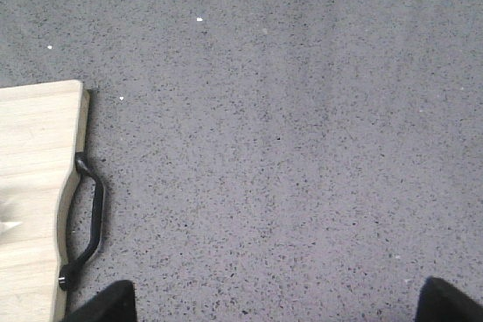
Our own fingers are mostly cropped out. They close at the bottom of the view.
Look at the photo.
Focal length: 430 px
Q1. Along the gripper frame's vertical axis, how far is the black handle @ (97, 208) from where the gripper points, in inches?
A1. 2.1 in down.

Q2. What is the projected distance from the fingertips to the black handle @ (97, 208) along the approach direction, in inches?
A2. 8.0 in.

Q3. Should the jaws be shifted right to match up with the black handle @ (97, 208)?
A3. No.

